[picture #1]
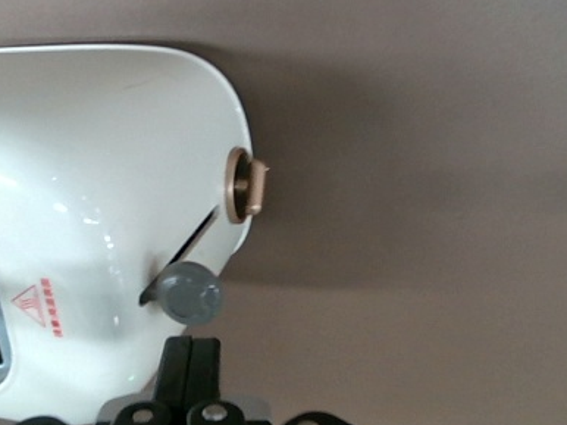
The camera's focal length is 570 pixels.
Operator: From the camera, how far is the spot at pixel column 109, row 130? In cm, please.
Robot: Roughly 20.1 cm
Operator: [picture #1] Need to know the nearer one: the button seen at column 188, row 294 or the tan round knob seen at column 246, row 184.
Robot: The button
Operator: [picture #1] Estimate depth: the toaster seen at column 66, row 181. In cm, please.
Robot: Roughly 17.7 cm
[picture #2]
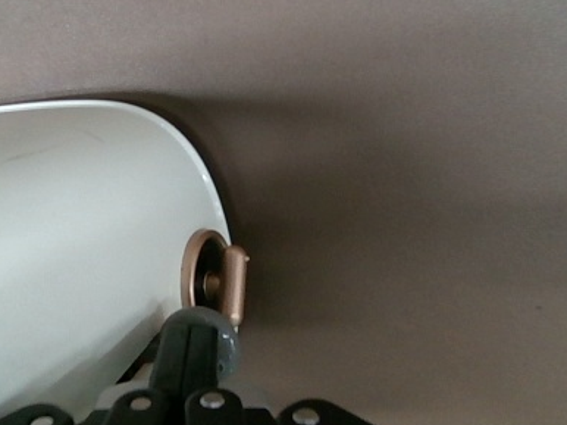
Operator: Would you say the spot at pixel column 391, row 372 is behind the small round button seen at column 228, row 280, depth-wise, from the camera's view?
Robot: Yes
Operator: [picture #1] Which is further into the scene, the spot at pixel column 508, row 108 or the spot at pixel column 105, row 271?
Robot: The spot at pixel column 508, row 108
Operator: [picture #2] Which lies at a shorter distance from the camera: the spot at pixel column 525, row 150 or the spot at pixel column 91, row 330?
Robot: The spot at pixel column 91, row 330
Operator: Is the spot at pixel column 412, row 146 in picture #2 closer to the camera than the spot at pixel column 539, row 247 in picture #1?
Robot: Yes
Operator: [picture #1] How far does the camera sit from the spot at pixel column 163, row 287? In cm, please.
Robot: Roughly 19.8 cm
